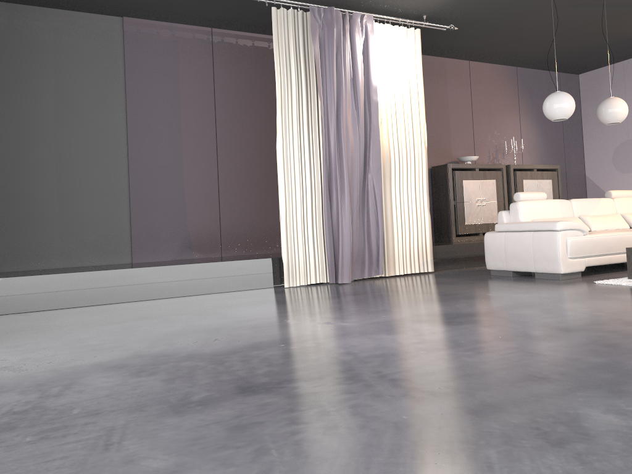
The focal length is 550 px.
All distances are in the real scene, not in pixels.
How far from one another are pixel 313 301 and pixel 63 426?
2.74m

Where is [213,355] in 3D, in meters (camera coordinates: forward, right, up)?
(2.58, -0.49, -0.69)

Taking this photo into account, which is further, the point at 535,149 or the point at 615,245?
the point at 535,149

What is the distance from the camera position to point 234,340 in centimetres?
290

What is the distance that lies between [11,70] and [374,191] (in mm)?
3886

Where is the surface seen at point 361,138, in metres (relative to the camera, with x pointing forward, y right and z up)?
(5.79, 0.49, 0.76)

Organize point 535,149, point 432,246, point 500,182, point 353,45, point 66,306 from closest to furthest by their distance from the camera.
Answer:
1. point 66,306
2. point 353,45
3. point 432,246
4. point 500,182
5. point 535,149

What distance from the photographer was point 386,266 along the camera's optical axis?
599 cm

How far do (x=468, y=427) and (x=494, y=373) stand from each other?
572 millimetres

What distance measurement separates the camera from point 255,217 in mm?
6573

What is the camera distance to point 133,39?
603 centimetres

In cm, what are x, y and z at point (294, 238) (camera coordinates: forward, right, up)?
(552, -21, -29)

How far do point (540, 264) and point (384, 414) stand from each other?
3.91m

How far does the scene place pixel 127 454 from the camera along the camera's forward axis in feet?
4.74

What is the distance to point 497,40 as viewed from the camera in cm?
740

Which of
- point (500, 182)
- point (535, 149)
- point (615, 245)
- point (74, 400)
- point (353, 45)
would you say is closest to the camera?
point (74, 400)

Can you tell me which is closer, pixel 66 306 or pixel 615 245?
pixel 66 306

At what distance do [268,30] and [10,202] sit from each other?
344 centimetres

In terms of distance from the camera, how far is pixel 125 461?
4.60ft

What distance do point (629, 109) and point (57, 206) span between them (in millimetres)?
8330

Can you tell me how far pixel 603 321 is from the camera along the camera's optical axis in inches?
115

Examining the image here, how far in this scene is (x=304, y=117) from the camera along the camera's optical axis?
5649mm

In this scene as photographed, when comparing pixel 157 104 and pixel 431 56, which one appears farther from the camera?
pixel 431 56
